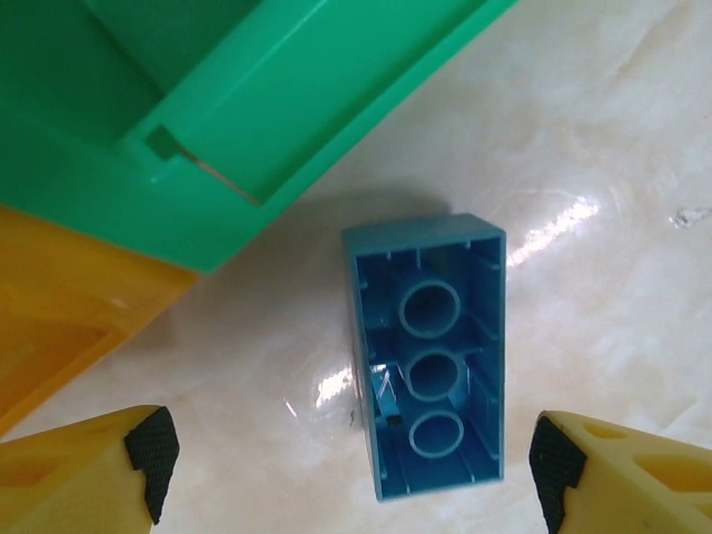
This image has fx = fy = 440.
camera range to the green container at (278, 100)	57 mm
the spot at (623, 59) distance from viewpoint	102 mm
the spot at (274, 22)-to-blue lego at (428, 389) depth gap	49 mm
